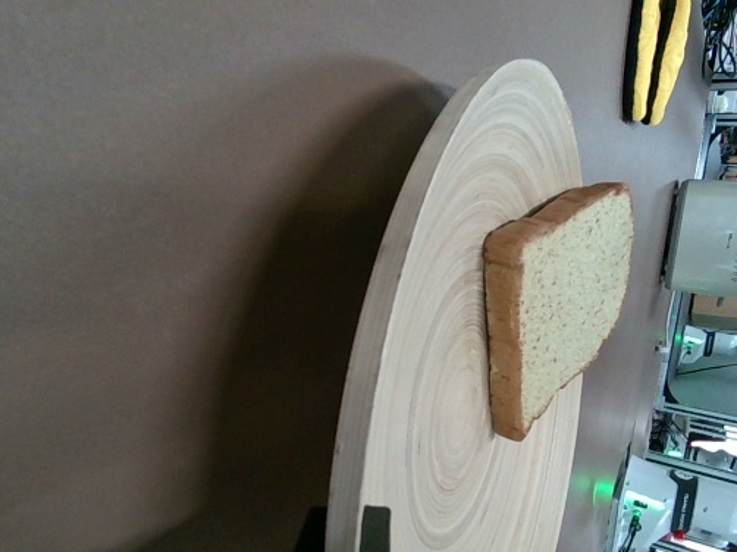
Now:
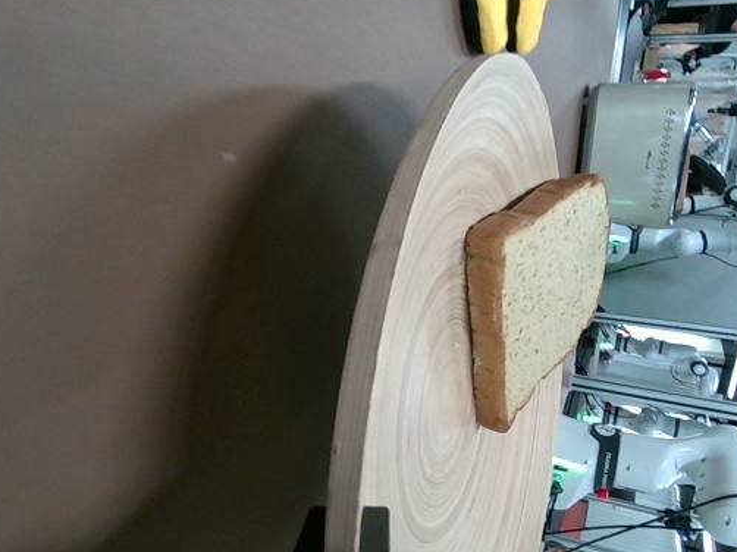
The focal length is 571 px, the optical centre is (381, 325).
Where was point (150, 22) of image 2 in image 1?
[552, 63]
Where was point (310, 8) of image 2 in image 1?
[581, 71]
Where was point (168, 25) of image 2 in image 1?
[555, 65]
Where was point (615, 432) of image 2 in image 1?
[694, 476]
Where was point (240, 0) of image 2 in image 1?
[567, 62]
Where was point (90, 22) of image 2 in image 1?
[545, 59]
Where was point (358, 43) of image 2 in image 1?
[589, 93]
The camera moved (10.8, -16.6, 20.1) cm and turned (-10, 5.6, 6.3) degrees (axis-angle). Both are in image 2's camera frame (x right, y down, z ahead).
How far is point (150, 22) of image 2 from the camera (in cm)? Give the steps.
Match in image 1: (552, 63)
Lens distortion: small
Corrected for the turn = (552, 63) rotated by (10, -5.6, -6.3) degrees = (470, -78)
Shift in x = 470 − 150 = 320 px
Pixels from centre = 470 − 381 = 89 px
Depth = (focal length × move right − pixels from centre × move ahead) ÷ shift = (571 × 10.8 − 89 × 20.1) ÷ 320 = (6166.8 − 1788.9) ÷ 320 = 4377.9 ÷ 320 = 13.7 cm
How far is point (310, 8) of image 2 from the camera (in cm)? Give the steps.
Match in image 1: (581, 71)
Lens distortion: small
Corrected for the turn = (581, 71) rotated by (10, -5.6, -6.3) degrees = (501, -70)
Shift in x = 501 − 310 = 191 px
Pixels from centre = 501 − 381 = 120 px
Depth = (focal length × move right − pixels from centre × move ahead) ÷ shift = (571 × 10.8 − 120 × 20.1) ÷ 191 = (6166.8 − 2412) ÷ 191 = 3754.8 ÷ 191 = 19.7 cm
